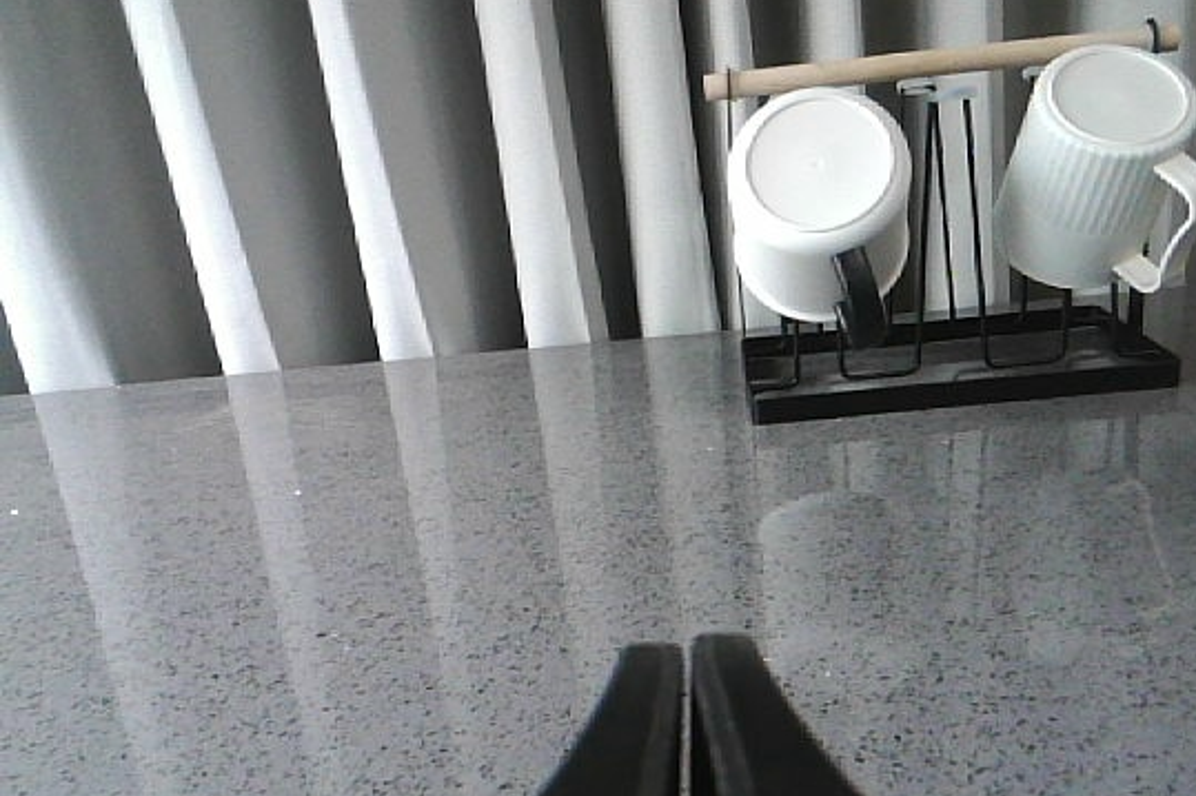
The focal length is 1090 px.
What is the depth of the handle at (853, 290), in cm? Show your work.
Physical size ≈ 4.8 cm
Edge pixels: (840, 253), (873, 345)
Apparent size = √((873 - 840)² + (345 - 253)²) = 98 px
Depth = focal length · physical size / apparent size = 1090 · 4.8 / 98 = 53.4 cm
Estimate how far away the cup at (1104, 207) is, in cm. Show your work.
Physical size ≈ 11.4 cm
Edge pixels: (1077, 289), (1156, 58)
Apparent size = √((1156 - 1077)² + (289 - 58)²) = 244 px
Depth = focal length · physical size / apparent size = 1090 · 11.4 / 244 = 50.9 cm
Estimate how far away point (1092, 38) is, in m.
0.560
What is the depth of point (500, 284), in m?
0.781
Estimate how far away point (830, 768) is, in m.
0.086
